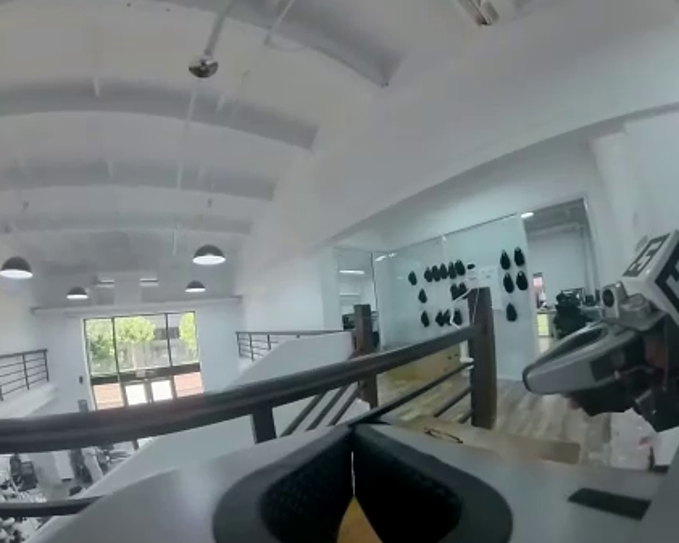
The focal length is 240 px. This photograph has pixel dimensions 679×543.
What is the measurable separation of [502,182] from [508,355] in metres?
2.39

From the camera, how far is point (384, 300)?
14.994ft

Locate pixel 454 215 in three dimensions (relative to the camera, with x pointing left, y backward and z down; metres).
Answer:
(-1.556, -3.163, -0.805)

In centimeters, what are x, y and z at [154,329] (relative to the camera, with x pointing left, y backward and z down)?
(454.5, -502.9, 128.4)

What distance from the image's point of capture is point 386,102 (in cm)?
236.9

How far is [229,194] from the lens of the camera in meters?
4.12

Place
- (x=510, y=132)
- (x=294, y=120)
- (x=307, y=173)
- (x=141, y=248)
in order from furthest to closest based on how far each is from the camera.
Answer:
(x=141, y=248)
(x=307, y=173)
(x=294, y=120)
(x=510, y=132)

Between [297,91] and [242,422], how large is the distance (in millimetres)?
3497

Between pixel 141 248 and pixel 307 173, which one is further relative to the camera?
pixel 141 248

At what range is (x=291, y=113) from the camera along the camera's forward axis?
9.575 feet

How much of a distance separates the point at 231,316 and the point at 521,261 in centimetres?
653.1

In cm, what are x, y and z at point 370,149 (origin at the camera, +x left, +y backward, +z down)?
(-32.6, -257.3, -135.2)

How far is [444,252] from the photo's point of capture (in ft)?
12.79

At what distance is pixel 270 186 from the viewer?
4.54m

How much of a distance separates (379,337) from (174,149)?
14.964 ft

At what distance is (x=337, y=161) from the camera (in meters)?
3.03

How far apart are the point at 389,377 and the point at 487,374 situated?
9.277ft

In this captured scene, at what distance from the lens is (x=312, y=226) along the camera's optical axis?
11.469 feet

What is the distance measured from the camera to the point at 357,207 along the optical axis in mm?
2761

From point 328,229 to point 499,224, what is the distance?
2462 millimetres

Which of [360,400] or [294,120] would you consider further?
[294,120]

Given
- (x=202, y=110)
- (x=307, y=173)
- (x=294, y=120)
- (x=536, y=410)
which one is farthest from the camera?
(x=307, y=173)
